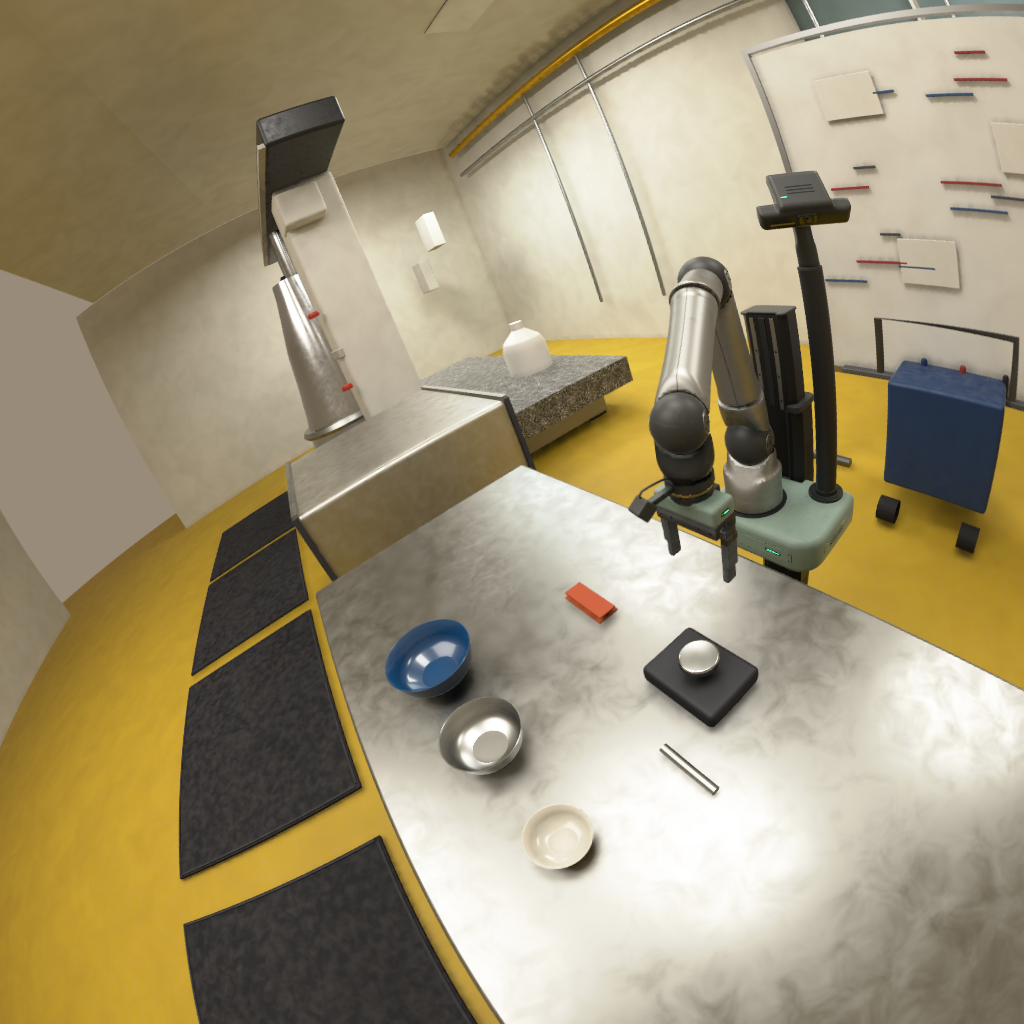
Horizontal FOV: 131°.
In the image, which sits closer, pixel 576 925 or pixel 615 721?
pixel 576 925

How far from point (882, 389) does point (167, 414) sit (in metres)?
9.282

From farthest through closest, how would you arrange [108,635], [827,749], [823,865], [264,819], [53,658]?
1. [53,658]
2. [108,635]
3. [264,819]
4. [827,749]
5. [823,865]

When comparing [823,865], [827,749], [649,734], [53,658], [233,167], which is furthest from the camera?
[53,658]

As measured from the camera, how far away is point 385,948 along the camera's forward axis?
88.3 cm

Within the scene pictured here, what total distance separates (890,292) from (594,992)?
242.9 cm

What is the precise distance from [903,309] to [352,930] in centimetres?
322.4

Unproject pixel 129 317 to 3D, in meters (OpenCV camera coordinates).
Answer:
(-6.331, -3.219, 4.997)

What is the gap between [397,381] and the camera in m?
3.501

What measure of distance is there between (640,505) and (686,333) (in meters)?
0.248

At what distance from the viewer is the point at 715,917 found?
1.119ft

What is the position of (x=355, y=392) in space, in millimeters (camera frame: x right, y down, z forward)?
(-1328, -1014, 3555)

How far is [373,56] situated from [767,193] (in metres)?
4.137

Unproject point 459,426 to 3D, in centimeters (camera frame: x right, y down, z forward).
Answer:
(-24.2, -39.5, 203.4)

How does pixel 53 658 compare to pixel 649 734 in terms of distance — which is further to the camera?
pixel 53 658

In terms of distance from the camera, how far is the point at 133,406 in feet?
17.997

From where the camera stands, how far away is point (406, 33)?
95.72 inches

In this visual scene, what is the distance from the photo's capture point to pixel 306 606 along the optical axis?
9.323ft

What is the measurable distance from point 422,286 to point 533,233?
2107mm

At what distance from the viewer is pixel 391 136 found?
5010 mm

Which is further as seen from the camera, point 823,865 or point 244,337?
point 244,337

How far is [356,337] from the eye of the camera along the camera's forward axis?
10.573 feet

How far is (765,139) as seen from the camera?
262.9cm
